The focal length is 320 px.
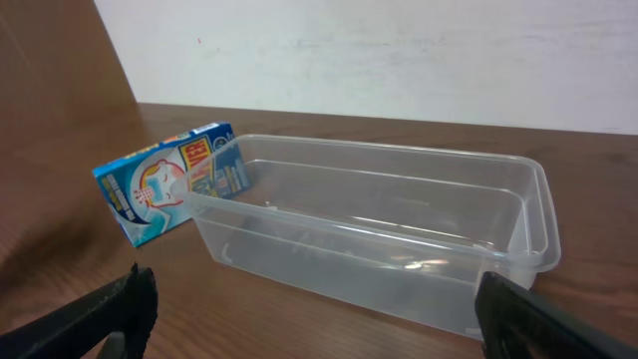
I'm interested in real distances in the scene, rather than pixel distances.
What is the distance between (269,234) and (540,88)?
1.636 ft

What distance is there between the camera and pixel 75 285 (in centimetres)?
35.7

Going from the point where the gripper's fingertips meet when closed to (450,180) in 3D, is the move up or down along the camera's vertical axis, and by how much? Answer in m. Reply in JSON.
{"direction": "up", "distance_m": 0.032}

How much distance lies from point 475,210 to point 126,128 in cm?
81.6

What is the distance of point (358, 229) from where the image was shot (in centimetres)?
22.8

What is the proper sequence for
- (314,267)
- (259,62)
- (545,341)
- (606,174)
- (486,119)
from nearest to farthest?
1. (545,341)
2. (314,267)
3. (606,174)
4. (486,119)
5. (259,62)

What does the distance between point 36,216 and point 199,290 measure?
0.368 m

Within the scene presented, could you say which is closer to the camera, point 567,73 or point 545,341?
point 545,341

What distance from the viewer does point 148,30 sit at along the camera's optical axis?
2.715 feet

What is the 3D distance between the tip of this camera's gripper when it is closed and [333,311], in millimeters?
208

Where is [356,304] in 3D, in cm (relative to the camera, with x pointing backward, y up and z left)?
(-28.7, -11.2, -3.6)

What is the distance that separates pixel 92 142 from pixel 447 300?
0.833 m

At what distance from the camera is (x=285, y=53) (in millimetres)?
683

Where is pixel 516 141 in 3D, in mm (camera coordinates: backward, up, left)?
(-513, 59, -321)

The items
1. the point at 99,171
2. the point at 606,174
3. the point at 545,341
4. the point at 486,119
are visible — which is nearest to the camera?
the point at 545,341

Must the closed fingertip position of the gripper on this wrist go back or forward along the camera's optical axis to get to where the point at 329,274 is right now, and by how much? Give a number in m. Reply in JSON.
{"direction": "forward", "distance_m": 0.183}

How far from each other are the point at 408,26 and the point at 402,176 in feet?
1.124

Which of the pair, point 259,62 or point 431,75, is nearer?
point 431,75

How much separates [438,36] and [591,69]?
22.5cm

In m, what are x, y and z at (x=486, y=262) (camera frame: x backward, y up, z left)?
(-0.197, -0.052, -0.105)

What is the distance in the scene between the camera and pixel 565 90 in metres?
0.497

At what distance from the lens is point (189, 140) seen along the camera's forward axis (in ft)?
1.326

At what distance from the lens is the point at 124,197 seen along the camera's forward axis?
37.1 centimetres

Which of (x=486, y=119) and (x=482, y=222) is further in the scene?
(x=486, y=119)

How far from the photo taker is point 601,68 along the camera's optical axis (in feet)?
1.522

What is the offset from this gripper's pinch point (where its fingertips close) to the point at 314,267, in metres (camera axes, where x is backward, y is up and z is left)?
(-0.187, -0.043, 0.001)

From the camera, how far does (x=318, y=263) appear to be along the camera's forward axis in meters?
0.274
